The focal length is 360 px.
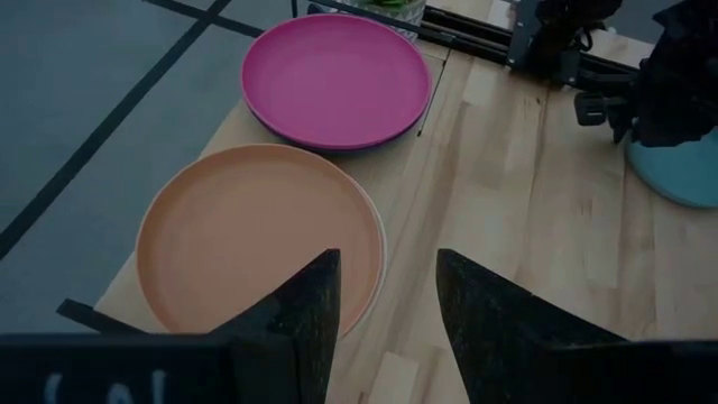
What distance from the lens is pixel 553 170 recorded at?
0.567m

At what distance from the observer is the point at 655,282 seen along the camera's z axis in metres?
0.492

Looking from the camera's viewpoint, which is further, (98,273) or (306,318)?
(98,273)

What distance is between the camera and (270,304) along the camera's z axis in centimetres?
7.0

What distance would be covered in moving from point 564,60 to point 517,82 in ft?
0.276

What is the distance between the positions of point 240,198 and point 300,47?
199mm

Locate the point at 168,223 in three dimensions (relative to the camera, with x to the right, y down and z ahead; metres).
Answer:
(-0.156, 0.015, 0.292)

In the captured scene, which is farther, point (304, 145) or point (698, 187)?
point (698, 187)

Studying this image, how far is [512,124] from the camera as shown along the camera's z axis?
60.4 centimetres

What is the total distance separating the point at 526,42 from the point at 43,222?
5.589 ft

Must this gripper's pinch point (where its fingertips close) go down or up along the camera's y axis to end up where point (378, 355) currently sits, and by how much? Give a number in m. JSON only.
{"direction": "down", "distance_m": 0.158}

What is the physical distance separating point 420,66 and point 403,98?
1.72 inches

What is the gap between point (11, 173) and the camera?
144.4 centimetres

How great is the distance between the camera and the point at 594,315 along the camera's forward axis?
18.34 inches

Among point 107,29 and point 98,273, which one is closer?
point 98,273

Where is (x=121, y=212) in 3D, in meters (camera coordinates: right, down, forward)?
(-0.934, 0.028, 1.402)

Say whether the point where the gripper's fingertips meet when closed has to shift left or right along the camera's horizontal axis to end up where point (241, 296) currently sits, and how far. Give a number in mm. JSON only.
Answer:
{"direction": "left", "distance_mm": 109}

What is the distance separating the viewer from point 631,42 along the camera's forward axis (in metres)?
0.719

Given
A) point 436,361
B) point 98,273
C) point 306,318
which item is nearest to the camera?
point 306,318

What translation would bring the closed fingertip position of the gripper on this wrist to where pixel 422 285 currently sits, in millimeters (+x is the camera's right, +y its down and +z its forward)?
(69, 85, 361)

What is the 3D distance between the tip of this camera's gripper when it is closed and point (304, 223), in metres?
0.238

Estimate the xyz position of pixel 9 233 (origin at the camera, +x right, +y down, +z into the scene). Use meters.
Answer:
(-1.304, 0.106, 1.332)

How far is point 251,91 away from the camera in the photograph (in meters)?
0.364

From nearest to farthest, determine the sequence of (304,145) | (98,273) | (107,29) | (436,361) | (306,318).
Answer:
1. (306,318)
2. (304,145)
3. (436,361)
4. (98,273)
5. (107,29)

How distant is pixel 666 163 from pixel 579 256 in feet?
0.816

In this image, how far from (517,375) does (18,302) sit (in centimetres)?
169.9

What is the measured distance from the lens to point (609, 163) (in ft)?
1.904
